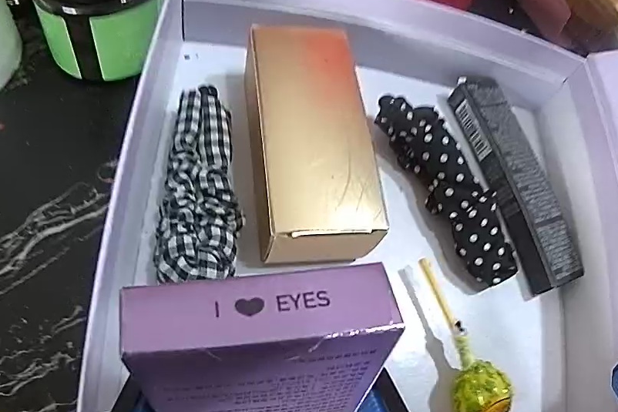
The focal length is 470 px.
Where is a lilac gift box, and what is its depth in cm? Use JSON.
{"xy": [246, 365], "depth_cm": 8.5}
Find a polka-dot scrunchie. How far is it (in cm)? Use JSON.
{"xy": [426, 149], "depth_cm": 20.0}
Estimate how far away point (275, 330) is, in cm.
8.0
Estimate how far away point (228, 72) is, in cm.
22.7
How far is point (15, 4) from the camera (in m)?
0.23
